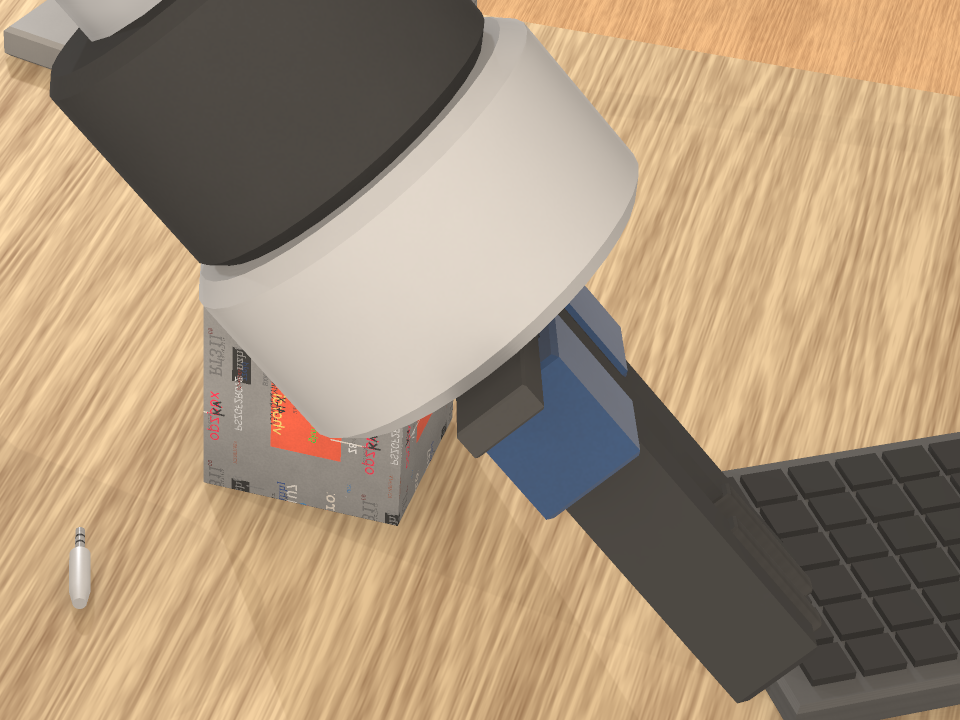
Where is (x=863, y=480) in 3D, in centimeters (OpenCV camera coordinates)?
(14.0, 4.4, 114.9)

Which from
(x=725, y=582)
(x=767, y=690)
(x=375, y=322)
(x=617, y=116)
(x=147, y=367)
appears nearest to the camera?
(x=375, y=322)

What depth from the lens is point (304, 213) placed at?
555 mm

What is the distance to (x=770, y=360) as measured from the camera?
4.058 feet

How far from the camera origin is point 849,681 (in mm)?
1063

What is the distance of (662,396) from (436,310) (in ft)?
2.17

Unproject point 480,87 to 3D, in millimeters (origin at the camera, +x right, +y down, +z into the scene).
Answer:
(0, -49, 560)

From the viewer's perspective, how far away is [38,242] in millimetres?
1277

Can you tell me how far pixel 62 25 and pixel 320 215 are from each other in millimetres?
857

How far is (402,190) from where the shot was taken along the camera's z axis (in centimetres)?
55.0

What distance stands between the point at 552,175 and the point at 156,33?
0.247 feet

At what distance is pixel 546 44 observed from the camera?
4.690 ft

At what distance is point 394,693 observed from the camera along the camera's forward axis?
1067mm

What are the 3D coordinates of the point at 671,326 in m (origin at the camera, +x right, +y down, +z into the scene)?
(0.076, -0.013, 1.252)

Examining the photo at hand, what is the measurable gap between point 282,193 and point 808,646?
0.14 metres

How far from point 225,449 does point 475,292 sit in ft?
1.95

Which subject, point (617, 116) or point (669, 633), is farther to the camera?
point (617, 116)

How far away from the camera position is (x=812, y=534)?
3.680ft

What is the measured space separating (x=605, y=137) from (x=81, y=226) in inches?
28.85

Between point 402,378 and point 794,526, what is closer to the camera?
point 402,378

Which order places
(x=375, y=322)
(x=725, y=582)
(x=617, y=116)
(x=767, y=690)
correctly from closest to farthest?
(x=375, y=322), (x=725, y=582), (x=767, y=690), (x=617, y=116)

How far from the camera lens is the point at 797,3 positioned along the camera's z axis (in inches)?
123.62
